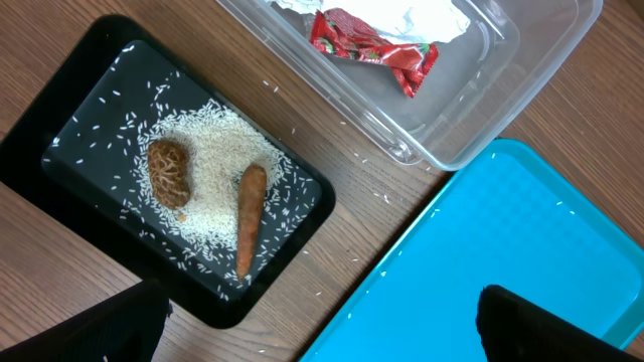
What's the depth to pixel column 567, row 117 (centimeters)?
About 36.7 cm.
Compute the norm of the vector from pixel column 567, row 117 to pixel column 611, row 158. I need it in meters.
Estimated: 0.076 m.
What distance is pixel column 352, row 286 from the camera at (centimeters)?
Close to 37.0 cm.
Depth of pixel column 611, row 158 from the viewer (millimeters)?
Its depth is about 378 mm.
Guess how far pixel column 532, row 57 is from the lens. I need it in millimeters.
Approximately 280 mm.
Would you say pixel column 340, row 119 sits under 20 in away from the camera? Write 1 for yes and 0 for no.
1
